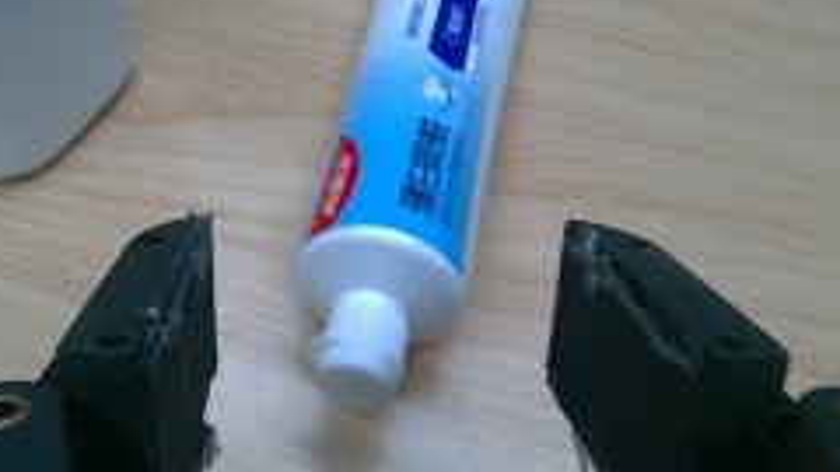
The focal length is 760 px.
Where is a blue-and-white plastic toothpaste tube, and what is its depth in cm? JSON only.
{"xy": [383, 260], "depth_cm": 15.4}
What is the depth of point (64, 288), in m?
0.188
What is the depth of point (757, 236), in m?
0.203
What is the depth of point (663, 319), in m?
0.078
